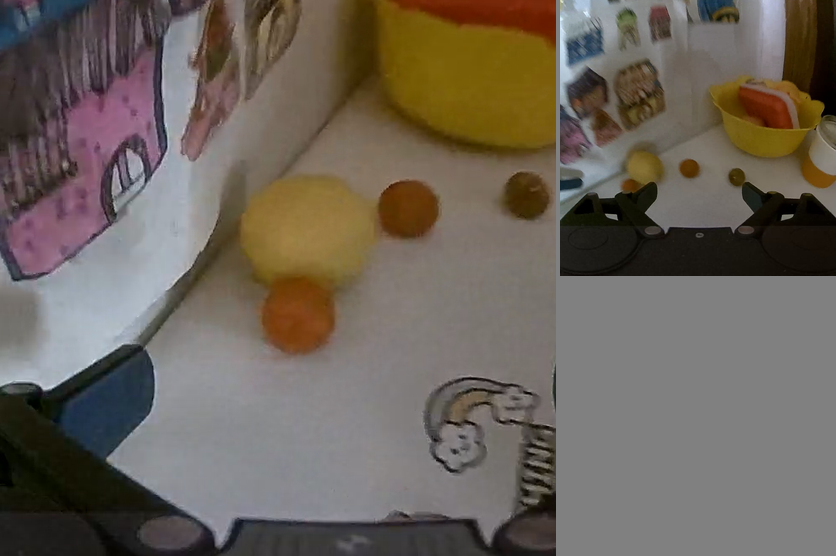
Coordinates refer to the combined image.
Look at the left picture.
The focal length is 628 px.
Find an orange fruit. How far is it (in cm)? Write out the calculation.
Position in the image: (298, 314)
Endpoints: (298, 276), (298, 354)
Size in pixels = 354 − 276 = 78 px
Physical size ≈ 3.3 cm
Distance from the camera = focal length × physical size / size in pixels = 628 × 3.3 / 78 = 26.6 cm
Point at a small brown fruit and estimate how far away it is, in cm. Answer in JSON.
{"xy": [525, 194], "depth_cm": 36.8}
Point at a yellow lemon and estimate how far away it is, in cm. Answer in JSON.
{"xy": [308, 241], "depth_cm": 26.8}
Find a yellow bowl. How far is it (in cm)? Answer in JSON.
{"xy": [483, 86], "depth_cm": 39.0}
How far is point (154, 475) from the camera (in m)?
0.199
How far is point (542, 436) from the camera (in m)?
0.237
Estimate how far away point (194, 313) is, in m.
0.273
